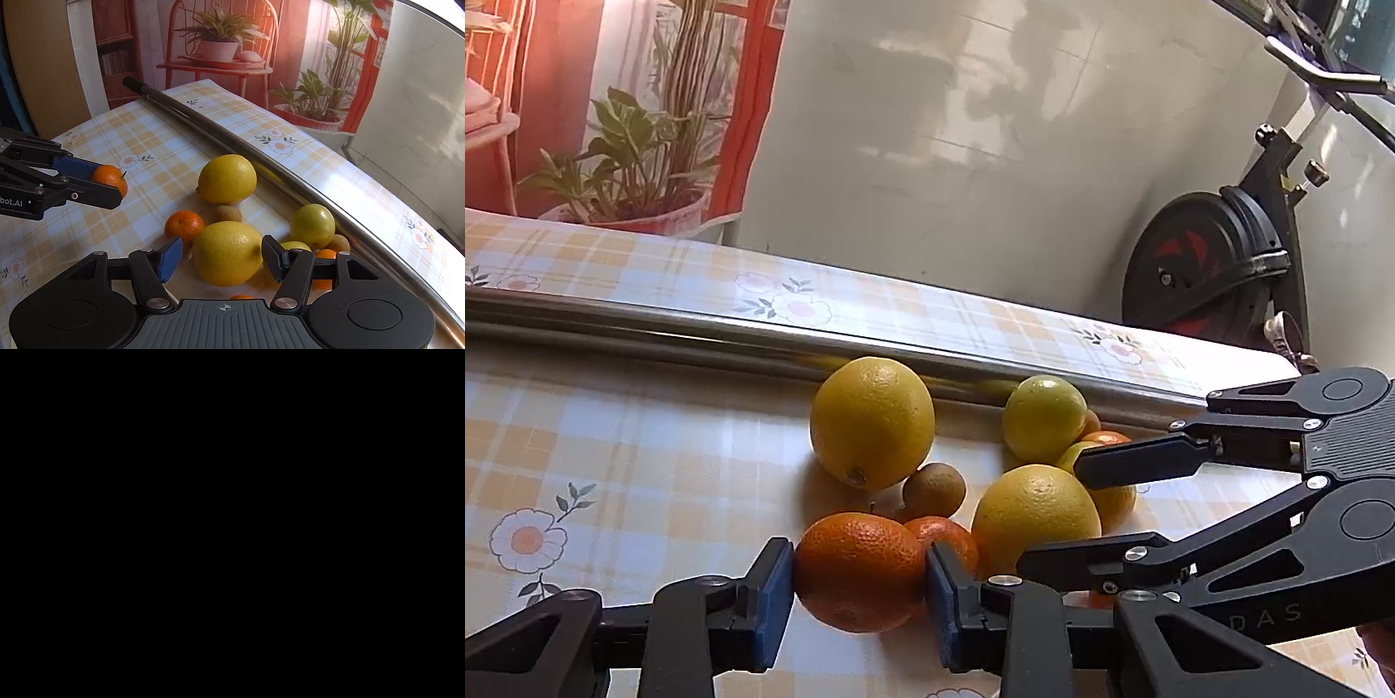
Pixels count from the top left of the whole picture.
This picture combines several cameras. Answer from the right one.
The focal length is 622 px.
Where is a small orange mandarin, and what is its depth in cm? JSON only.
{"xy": [860, 572], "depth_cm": 14.2}
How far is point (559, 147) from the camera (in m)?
0.768
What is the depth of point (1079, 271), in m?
1.581
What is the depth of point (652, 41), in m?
0.769
